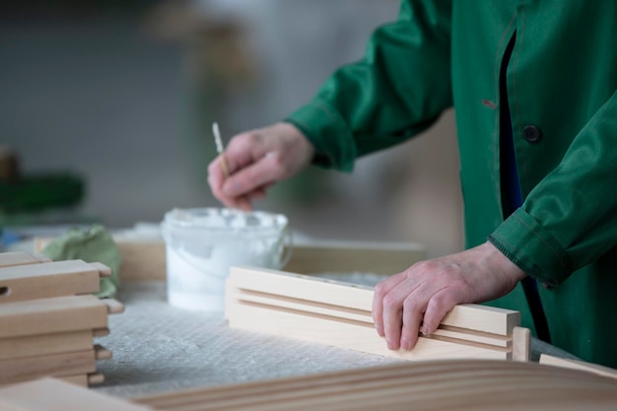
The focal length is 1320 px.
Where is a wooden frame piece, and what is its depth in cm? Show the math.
Pixel: (356, 320)
Opposite edges: (226, 297), (527, 344)
Span in pixels = √((527 - 226)² + (344 - 297)²) = 305 px
True span ≈ 36.6 cm
Depth = focal length · true span / span in pixels = 1320 · 36.6 / 305 = 158.4 cm
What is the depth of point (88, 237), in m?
1.883
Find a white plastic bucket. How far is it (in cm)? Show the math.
Pixel: (218, 250)
Opposite edges: (167, 272), (287, 222)
Span in pixels = √((287 - 167)² + (272 - 222)²) = 130 px
True span ≈ 17.9 cm
Depth = focal length · true span / span in pixels = 1320 · 17.9 / 130 = 181.8 cm
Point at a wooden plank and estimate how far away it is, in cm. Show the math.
Pixel: (301, 258)
Opposite edges: (34, 249), (425, 255)
Span in pixels = √((425 - 34)² + (255 - 249)²) = 391 px
True span ≈ 61.5 cm
Depth = focal length · true span / span in pixels = 1320 · 61.5 / 391 = 207.6 cm
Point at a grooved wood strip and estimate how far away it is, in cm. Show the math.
Pixel: (361, 299)
Opposite edges: (229, 277), (518, 324)
Span in pixels = √((518 - 229)² + (324 - 277)²) = 293 px
True span ≈ 35.2 cm
Depth = focal length · true span / span in pixels = 1320 · 35.2 / 293 = 158.6 cm
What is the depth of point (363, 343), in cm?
155.9
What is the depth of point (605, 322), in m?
1.709
